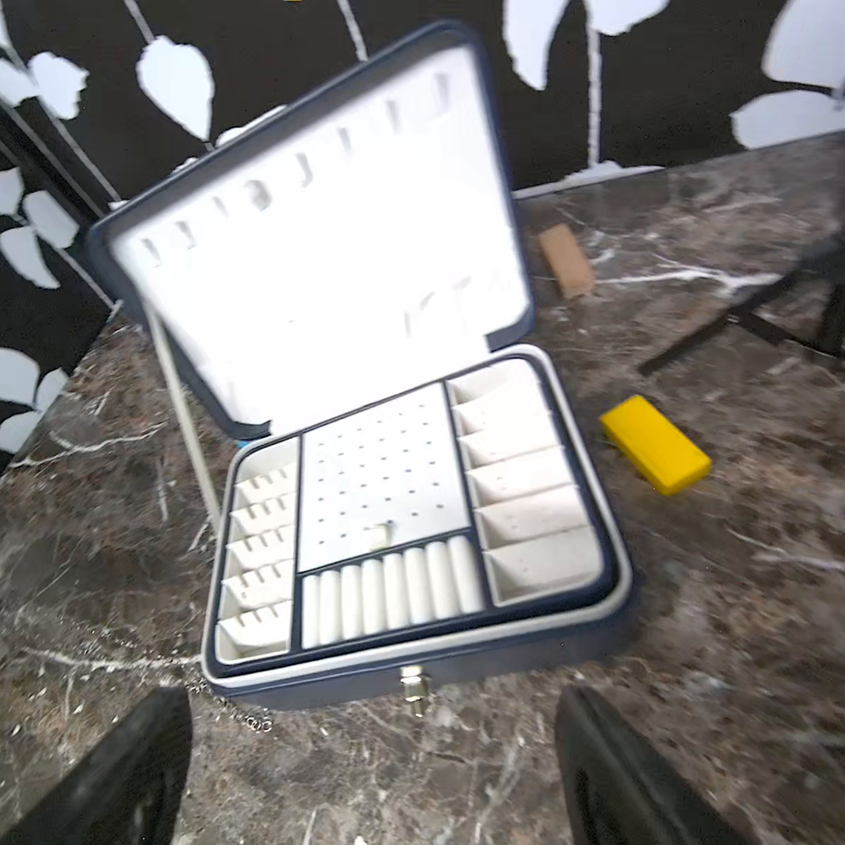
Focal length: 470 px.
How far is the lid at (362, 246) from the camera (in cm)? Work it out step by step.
Physical size ≈ 23.0 cm
Opposite edges: (177, 353), (504, 164)
Apparent size = sqrt((504 - 177)^2 + (353 - 164)^2) = 378 px
Depth = focal length * physical size / apparent size = 470 * 23.0 / 378 = 28.6 cm
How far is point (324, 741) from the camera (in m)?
0.289
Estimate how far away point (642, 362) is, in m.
0.333
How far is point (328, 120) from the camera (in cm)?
23.7
